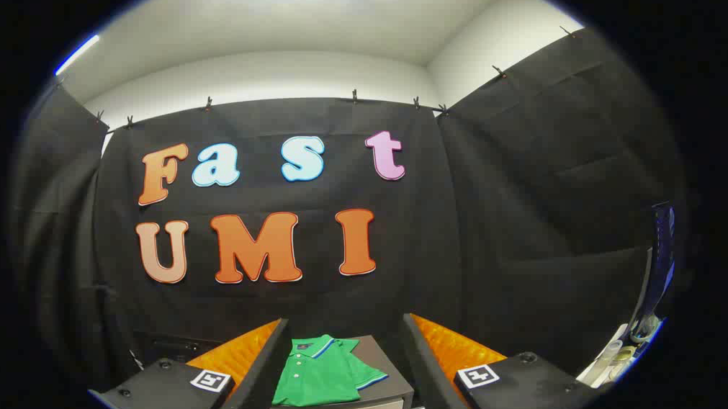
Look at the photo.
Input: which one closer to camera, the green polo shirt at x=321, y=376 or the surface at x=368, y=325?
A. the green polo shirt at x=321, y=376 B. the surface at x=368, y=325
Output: A.
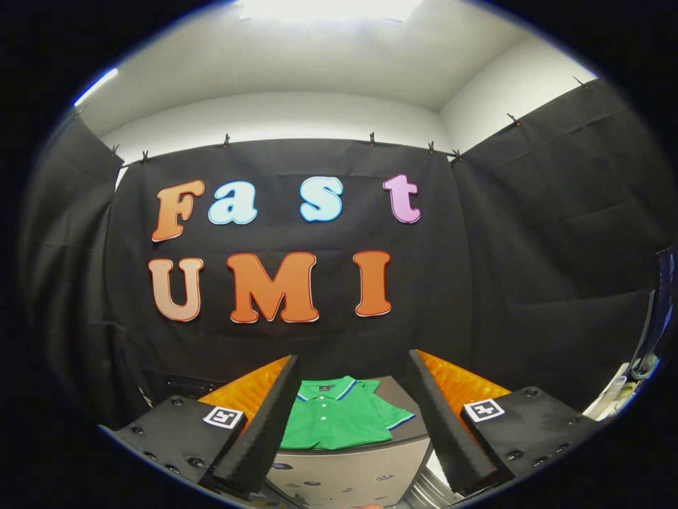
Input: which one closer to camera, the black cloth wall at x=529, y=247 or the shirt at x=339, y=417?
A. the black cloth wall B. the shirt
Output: B.
